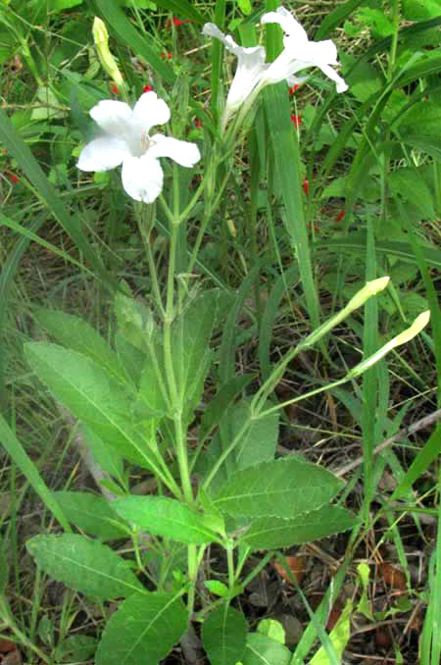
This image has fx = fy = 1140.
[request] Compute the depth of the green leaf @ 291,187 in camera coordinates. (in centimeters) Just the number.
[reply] 48.6
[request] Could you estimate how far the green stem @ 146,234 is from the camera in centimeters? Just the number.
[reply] 43.2
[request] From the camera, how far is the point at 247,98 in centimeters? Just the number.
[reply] 44.1
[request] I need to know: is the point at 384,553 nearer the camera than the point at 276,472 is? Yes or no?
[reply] no
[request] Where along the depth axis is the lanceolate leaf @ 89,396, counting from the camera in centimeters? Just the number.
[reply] 46.8
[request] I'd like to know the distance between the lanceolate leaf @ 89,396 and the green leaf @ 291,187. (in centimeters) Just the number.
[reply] 12.3
